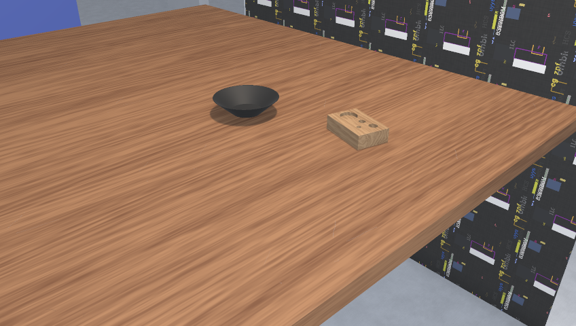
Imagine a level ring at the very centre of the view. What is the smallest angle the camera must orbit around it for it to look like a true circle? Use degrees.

61 degrees

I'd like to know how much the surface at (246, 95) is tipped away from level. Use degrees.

41 degrees

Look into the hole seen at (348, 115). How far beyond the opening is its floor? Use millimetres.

5 mm

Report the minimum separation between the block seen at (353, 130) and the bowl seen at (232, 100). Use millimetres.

85 mm

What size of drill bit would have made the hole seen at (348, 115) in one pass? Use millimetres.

26 mm

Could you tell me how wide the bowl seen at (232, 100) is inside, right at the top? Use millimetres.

102 mm

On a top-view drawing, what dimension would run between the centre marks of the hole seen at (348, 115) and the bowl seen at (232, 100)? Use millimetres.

168 mm

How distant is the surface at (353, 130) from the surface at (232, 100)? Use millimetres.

226 mm

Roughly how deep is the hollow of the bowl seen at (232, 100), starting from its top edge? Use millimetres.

23 mm

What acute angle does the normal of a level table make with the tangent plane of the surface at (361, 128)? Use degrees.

88 degrees

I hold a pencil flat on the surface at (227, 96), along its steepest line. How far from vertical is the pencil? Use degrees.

49 degrees

